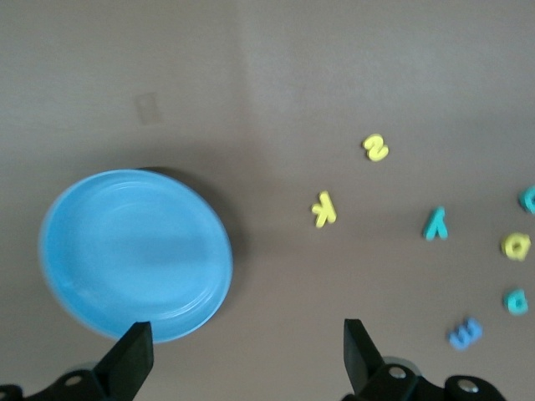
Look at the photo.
Question for the scene: gripper goes 46 cm ahead in its facing direction — is the blue plate at (135,246) still beyond it?
(A) Yes
(B) No
(B) No

